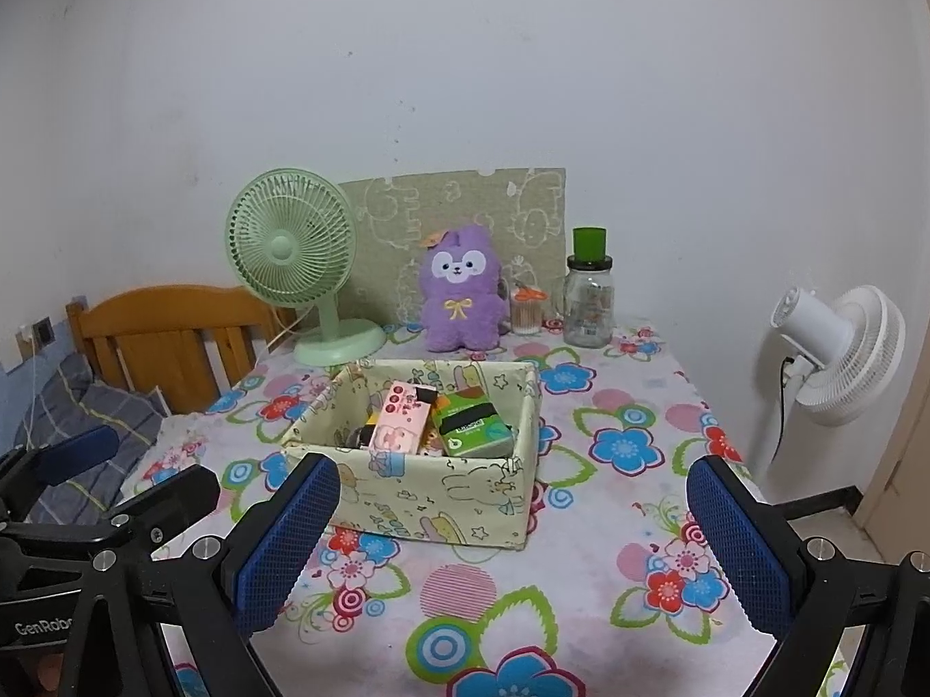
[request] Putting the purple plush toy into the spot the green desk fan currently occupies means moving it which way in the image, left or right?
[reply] left
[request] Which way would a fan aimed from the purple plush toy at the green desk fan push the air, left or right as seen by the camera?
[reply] left
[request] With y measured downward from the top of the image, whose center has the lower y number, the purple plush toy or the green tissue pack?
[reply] the purple plush toy
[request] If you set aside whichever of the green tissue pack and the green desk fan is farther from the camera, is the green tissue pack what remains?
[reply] yes
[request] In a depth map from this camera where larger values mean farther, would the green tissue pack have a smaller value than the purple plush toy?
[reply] yes
